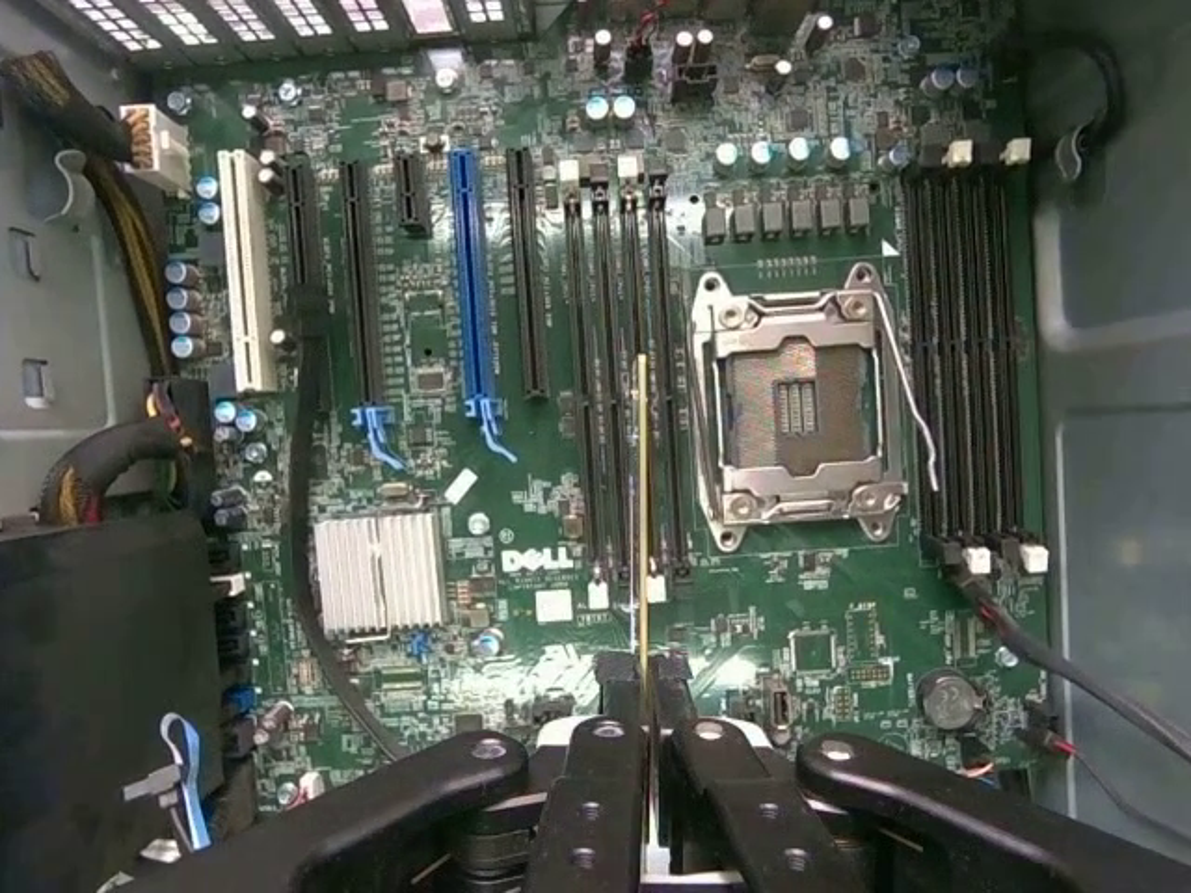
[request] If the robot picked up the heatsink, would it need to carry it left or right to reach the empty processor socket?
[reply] Right.
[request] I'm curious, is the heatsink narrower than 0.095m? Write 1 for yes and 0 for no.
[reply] 1
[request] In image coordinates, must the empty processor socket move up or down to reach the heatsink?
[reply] Down.
